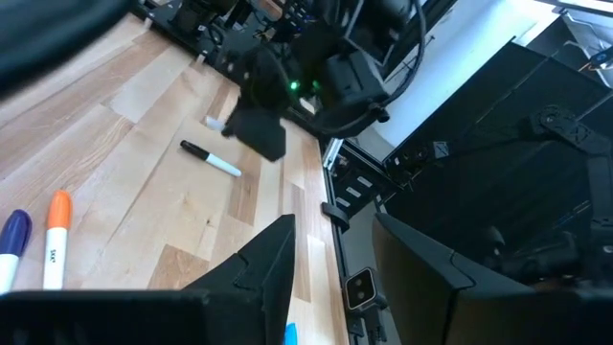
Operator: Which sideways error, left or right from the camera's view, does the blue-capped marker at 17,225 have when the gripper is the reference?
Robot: Left.
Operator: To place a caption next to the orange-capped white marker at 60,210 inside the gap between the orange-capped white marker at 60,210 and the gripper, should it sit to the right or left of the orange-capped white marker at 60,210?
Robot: Right.
